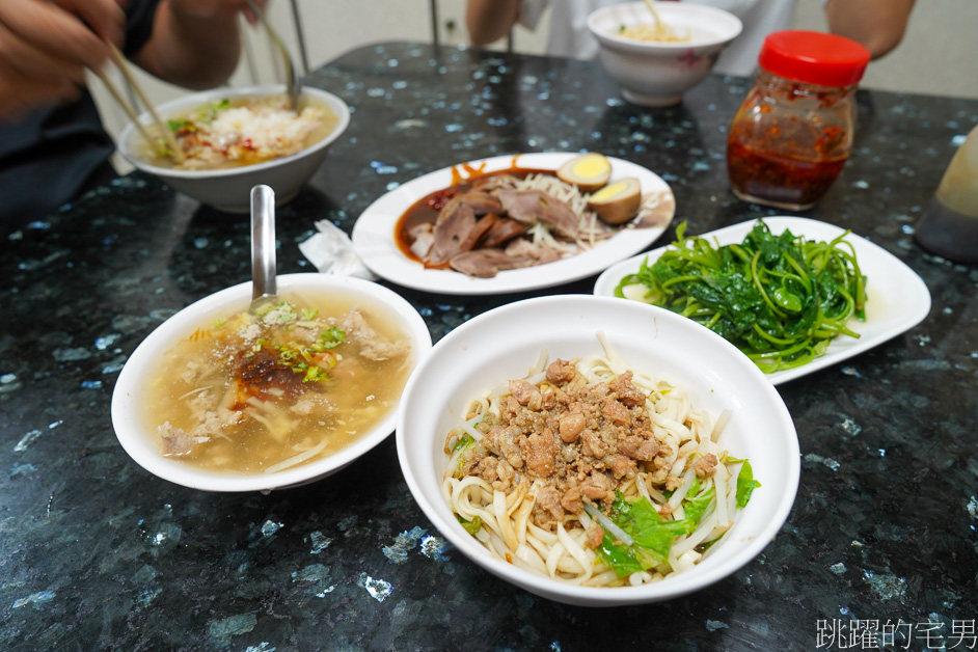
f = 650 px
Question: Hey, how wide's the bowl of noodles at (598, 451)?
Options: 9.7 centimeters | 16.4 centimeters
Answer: 16.4 centimeters

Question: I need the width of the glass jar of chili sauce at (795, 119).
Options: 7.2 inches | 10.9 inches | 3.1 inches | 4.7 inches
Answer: 3.1 inches

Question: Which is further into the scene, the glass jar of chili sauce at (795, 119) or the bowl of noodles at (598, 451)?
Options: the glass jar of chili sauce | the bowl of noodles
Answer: the glass jar of chili sauce

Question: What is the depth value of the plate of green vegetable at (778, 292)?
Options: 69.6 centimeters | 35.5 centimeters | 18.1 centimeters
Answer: 35.5 centimeters

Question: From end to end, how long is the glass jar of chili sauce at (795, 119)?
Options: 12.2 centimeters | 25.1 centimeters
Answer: 12.2 centimeters

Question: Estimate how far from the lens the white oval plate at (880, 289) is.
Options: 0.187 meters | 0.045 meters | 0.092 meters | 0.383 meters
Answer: 0.383 meters

